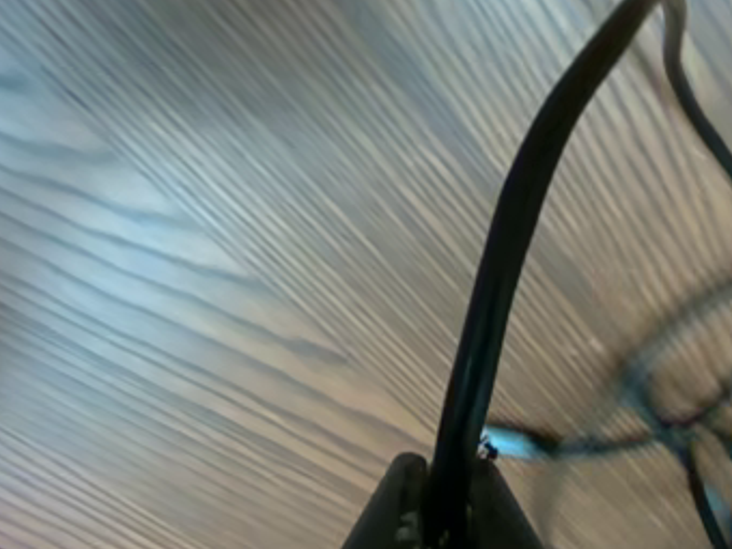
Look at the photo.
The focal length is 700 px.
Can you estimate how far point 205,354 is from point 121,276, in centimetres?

4.3 cm

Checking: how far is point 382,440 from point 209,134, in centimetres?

14.8 cm

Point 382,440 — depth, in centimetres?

30.1 cm

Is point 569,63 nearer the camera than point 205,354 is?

Yes

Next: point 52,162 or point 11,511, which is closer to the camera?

Point 52,162

